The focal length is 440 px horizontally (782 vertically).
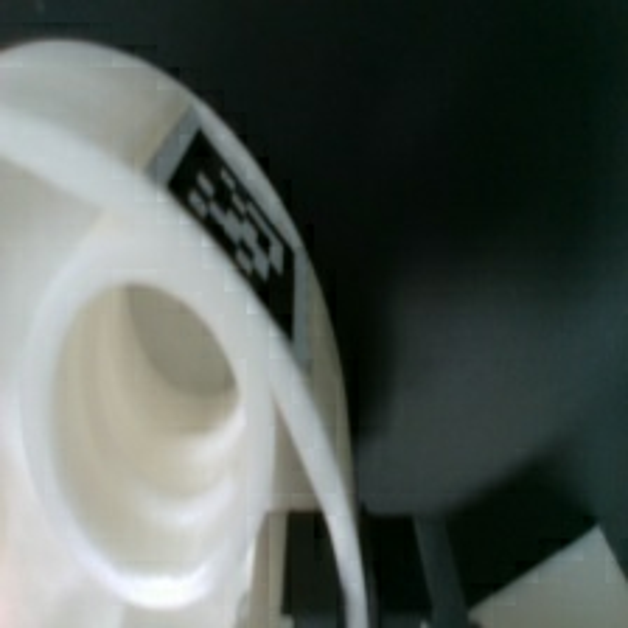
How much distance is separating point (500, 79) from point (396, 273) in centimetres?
2.6

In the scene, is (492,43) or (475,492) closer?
(492,43)

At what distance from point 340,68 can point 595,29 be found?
44mm

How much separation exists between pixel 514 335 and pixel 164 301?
68mm

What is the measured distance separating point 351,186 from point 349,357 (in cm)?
2.0

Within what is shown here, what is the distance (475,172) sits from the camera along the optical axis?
8.1 centimetres

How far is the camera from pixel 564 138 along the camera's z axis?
80 mm

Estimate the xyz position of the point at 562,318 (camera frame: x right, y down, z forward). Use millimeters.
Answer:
(49, 1, 89)

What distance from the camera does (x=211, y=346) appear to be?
78 millimetres

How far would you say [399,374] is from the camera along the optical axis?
91mm

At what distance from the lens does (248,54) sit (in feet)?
0.246

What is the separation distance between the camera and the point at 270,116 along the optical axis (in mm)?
77

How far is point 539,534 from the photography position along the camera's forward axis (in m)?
0.103

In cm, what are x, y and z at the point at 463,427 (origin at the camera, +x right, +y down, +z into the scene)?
(3.1, 1.4, 9.5)

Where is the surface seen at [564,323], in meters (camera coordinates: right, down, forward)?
(0.050, 0.002, 0.090)

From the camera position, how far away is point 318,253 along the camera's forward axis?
0.084 metres

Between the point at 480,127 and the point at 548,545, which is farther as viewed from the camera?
the point at 548,545

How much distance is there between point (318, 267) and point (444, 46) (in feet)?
0.102

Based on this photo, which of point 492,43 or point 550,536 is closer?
point 492,43

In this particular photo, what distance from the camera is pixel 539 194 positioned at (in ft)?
0.272
